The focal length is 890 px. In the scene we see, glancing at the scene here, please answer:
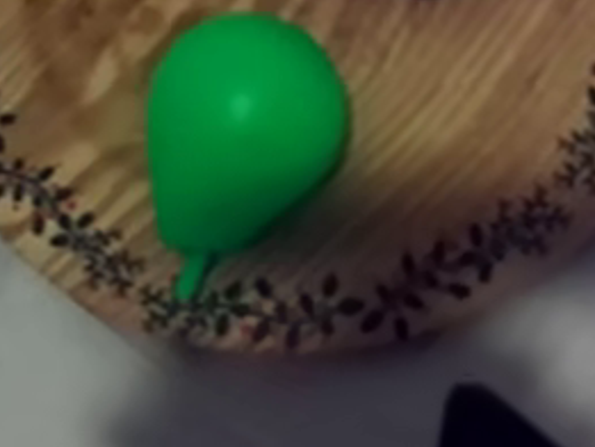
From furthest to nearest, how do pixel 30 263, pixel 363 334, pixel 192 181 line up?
pixel 30 263, pixel 363 334, pixel 192 181

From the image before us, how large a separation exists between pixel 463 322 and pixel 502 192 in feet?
0.146

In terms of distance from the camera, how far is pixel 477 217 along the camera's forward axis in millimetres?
283

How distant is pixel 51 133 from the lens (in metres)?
0.316

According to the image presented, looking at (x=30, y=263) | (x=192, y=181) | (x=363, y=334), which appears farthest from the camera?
(x=30, y=263)

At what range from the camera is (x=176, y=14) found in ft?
1.049

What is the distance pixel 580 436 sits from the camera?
277mm

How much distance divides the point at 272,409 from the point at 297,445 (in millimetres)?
15

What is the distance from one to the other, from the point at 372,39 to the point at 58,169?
0.398 feet

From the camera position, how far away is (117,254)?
0.992 feet

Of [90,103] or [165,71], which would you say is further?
[90,103]

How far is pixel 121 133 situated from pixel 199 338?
0.080 m

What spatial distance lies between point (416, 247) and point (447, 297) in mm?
20

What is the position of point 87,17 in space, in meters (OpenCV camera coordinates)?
(-0.079, -0.079, 0.325)

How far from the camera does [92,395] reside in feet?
1.005

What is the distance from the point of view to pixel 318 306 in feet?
0.942

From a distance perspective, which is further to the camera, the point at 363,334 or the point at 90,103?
the point at 90,103

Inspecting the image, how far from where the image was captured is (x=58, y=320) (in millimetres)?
313

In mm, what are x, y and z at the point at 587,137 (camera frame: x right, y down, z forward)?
(95, -28, 279)

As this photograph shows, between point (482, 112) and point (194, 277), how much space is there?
0.110m

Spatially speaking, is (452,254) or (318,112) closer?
(318,112)

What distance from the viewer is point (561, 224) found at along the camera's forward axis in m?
0.276

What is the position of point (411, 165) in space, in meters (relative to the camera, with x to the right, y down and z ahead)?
(0.038, -0.019, 0.294)
